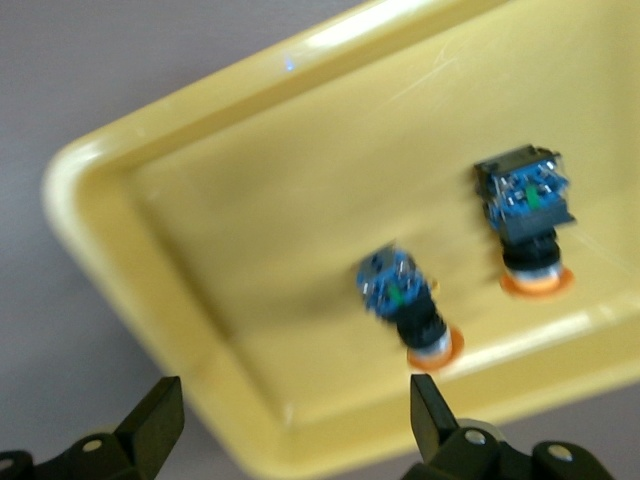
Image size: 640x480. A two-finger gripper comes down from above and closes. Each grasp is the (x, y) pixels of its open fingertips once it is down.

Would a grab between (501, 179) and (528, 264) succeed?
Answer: No

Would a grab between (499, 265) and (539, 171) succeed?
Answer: No

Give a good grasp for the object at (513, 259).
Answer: [[468, 236], [569, 205]]

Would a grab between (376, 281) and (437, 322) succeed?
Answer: No

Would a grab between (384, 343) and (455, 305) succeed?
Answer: Yes

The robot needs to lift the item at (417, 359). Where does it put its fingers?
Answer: [[372, 322], [445, 282]]

